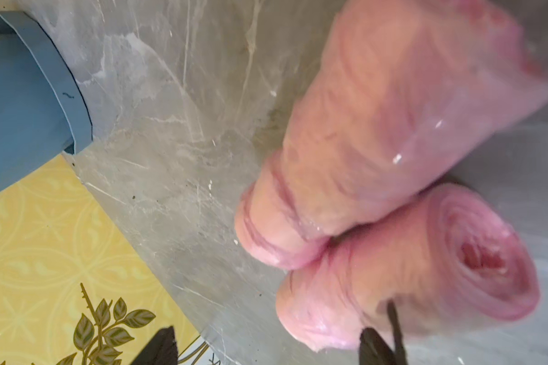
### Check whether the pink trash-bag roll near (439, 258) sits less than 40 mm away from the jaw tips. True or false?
false

